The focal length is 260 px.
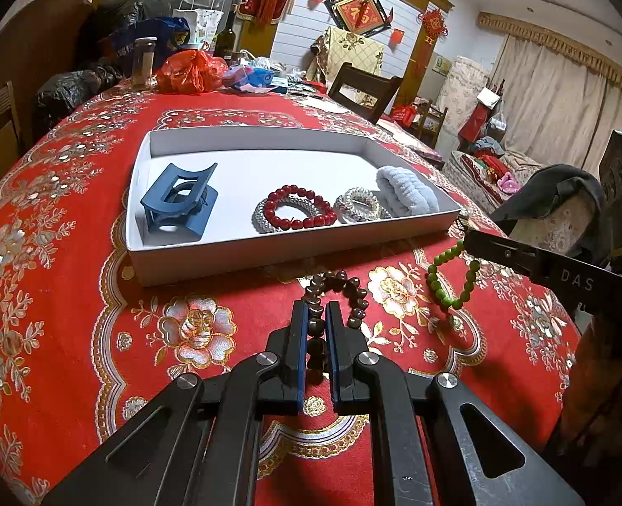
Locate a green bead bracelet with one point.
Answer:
[446, 280]

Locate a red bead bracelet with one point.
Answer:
(300, 209)

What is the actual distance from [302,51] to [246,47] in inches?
24.23

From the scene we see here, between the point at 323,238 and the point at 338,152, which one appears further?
the point at 338,152

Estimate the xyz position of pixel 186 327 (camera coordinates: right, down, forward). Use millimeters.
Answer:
(-73, 43, 133)

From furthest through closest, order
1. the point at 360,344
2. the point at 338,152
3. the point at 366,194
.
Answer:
the point at 338,152 → the point at 366,194 → the point at 360,344

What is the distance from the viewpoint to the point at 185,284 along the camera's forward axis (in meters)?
0.154

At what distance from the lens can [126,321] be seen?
121 millimetres

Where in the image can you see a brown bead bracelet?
(351, 293)

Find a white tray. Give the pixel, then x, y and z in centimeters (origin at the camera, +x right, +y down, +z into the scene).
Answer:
(217,251), at (-5.6, -0.1, 14.7)

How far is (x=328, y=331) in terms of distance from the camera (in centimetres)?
9.7

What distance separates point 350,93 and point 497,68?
3.137 m

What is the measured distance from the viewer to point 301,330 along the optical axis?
97mm

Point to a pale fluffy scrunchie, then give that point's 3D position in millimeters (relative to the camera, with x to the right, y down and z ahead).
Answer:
(408, 190), at (110, -70, 269)

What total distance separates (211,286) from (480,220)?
16.69 inches

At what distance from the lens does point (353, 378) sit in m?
0.075

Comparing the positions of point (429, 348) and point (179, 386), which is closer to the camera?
point (179, 386)

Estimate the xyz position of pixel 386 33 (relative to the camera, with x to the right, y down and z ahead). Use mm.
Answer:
(910, -2660, 2176)

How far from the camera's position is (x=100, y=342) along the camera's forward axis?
0.106m

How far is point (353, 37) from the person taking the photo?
2086 mm

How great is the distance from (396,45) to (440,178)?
3169 millimetres

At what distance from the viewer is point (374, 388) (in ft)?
0.216
